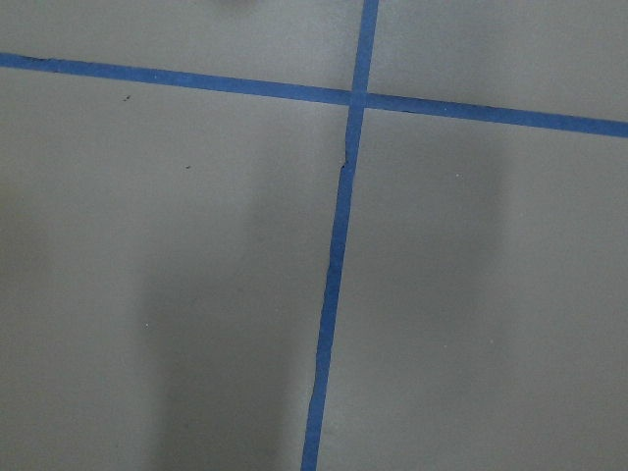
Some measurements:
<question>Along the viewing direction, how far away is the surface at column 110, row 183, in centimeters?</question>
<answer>31.6 centimeters</answer>
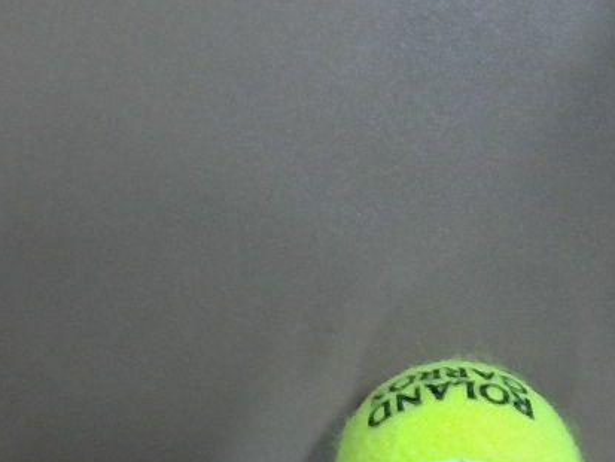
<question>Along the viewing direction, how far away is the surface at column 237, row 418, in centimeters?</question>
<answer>22.2 centimeters</answer>
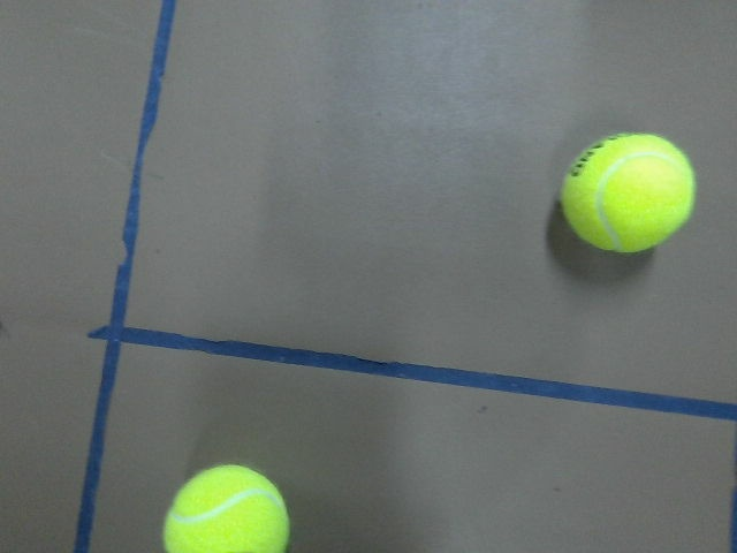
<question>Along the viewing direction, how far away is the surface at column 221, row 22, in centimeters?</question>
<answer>36.6 centimeters</answer>
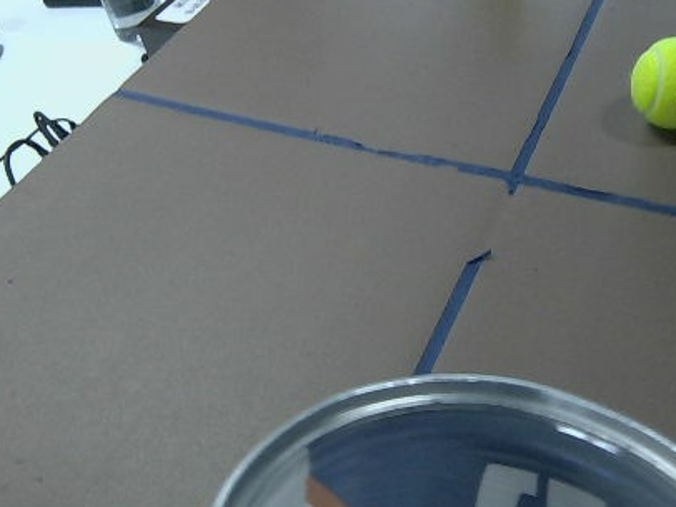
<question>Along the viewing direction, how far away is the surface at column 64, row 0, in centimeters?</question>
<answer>111.5 centimeters</answer>
